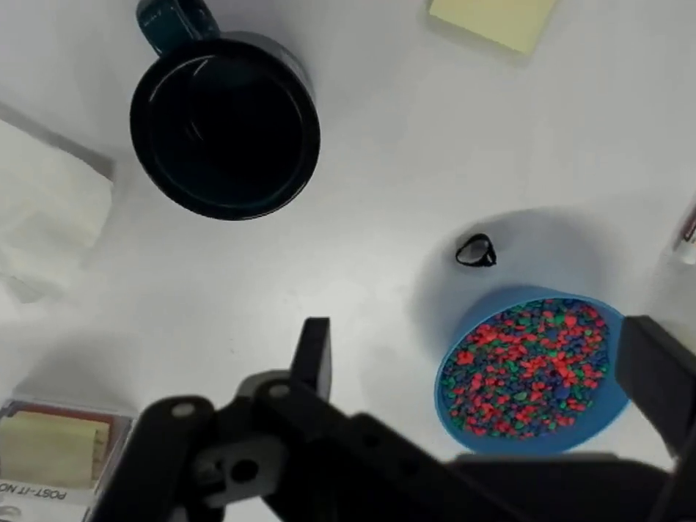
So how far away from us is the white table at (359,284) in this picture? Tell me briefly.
Maybe 473 millimeters.
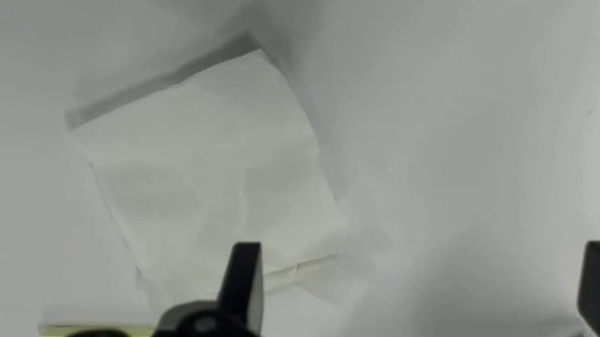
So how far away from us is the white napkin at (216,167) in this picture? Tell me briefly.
Maybe 335 millimeters.
